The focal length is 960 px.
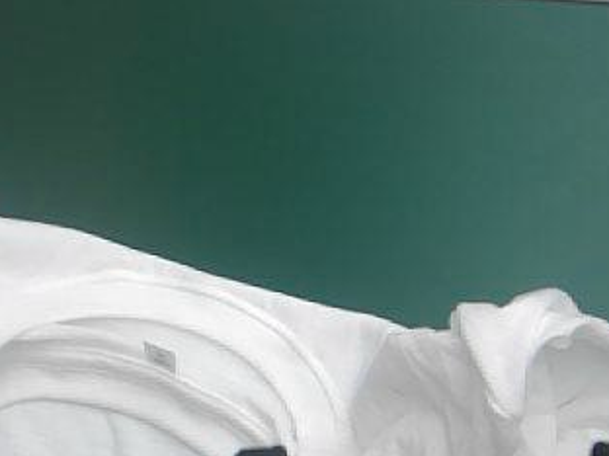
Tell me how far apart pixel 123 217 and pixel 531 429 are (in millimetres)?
228

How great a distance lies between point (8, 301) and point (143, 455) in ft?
0.314

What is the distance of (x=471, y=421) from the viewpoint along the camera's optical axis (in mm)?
345

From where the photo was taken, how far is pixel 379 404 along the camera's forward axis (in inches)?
15.92

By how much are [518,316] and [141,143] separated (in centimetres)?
23.9

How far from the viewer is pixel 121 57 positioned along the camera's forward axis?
0.531 m

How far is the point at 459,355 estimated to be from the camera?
34.3 cm

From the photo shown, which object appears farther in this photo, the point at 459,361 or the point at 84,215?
the point at 84,215

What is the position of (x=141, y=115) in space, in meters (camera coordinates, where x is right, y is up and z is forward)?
(-0.083, 0.057, 0.512)

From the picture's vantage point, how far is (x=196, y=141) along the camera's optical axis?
1.638ft

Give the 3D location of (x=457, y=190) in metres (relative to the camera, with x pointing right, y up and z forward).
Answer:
(0.073, 0.018, 0.457)

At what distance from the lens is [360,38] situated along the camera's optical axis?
505 millimetres

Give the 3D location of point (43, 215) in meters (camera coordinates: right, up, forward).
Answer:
(-0.128, 0.006, 0.499)

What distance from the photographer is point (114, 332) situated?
1.491 feet

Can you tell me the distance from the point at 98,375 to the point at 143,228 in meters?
0.075

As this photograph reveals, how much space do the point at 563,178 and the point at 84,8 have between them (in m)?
0.278

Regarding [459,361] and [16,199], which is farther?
[16,199]

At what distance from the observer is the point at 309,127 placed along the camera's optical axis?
1.603 feet

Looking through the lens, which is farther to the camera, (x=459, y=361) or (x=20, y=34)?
(x=20, y=34)

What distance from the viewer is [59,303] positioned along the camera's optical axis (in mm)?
460

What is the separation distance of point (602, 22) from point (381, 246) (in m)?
0.162
